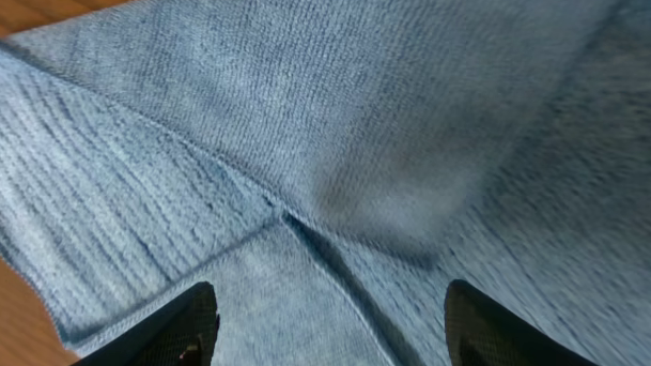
- What is the direct line distance between the point at <439, 125> and the point at <101, 288> in cm? Reply in plain English.
- distance from the point at <439, 125> to the point at <101, 288> is roughly 18.4 cm
- What is the direct line distance between the point at <120, 321> and the point at <422, 354> in cm? Reply in plain English.
- distance from the point at <120, 321> to the point at <422, 354> is roughly 15.3 cm
- What is the direct line distance between the point at <622, 80> and the point at <391, 136> in cm? Reply in plain English.
- distance from the point at <622, 80> to the point at <391, 136> is roughly 7.1 cm
- Distance of the point at <422, 354> from the lens in cm? Reply in plain English.
- The point at <422, 354> lies at roughly 13.8 cm from the camera.
